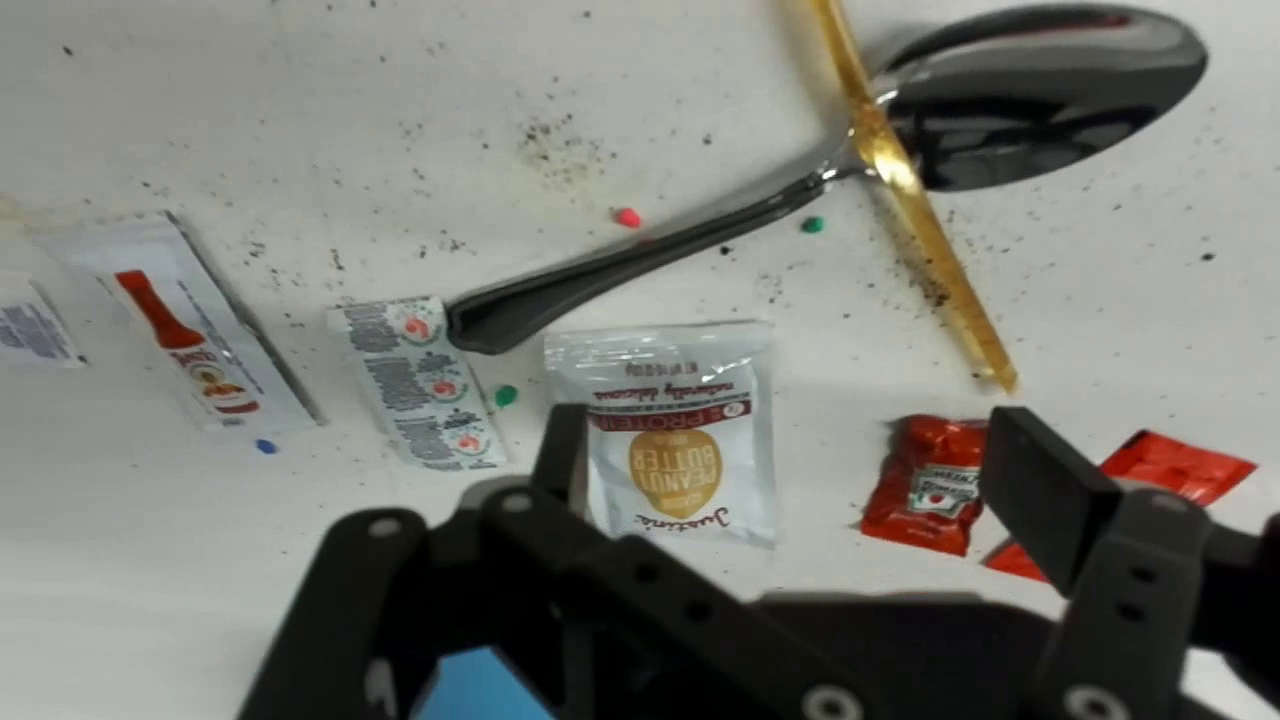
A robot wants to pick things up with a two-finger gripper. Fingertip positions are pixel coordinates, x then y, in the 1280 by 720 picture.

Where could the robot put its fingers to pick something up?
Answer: [[667, 193], [707, 268]]

